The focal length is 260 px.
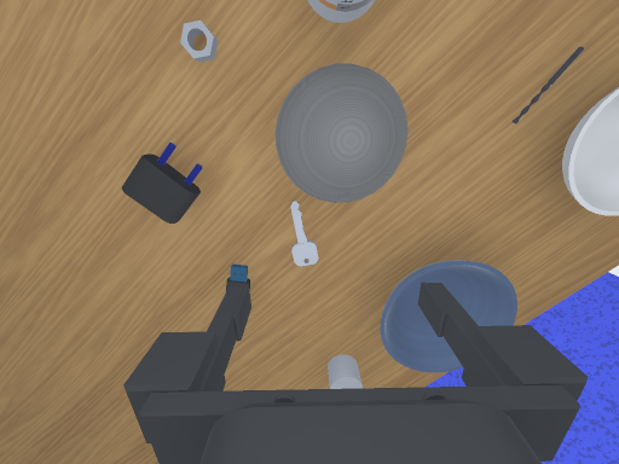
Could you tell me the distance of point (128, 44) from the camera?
0.15 metres

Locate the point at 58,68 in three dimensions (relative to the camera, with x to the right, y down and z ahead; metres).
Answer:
(-0.144, -0.094, 0.151)

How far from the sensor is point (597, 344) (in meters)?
0.40

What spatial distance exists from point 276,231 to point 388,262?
89mm

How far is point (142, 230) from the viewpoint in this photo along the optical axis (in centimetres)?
18.7

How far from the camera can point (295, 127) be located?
4.42 inches

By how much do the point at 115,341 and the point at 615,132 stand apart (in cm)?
39.6

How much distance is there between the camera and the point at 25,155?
167 millimetres

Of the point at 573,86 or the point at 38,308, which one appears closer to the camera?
the point at 573,86

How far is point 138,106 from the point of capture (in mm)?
159

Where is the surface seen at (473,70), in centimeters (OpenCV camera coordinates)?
(9.8, -9.7, 15.7)

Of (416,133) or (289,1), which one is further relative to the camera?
(416,133)

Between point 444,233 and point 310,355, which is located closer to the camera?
point 444,233

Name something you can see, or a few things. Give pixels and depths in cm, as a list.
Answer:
- key (302, 243): 19.0 cm
- ball (341, 133): 10.5 cm
- cylinder (343, 372): 21.6 cm
- bowl (470, 291): 20.6 cm
- charger (162, 186): 15.9 cm
- nut (192, 34): 14.4 cm

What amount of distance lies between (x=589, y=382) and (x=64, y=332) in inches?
25.17

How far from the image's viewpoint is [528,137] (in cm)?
17.2

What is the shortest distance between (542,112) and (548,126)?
1.0cm

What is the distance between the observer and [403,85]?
0.16m
